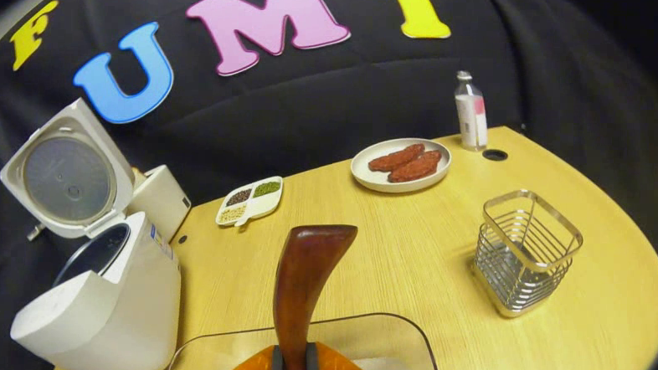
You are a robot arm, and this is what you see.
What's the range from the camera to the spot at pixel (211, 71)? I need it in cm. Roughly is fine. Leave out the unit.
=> 61
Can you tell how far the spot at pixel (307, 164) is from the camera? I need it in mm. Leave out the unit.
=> 768
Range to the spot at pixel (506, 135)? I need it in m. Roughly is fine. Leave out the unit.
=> 0.55
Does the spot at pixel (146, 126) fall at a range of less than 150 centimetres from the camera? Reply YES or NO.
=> YES
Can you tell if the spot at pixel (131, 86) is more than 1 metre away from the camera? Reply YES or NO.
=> NO
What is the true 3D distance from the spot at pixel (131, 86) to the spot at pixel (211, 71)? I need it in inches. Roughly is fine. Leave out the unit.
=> 10
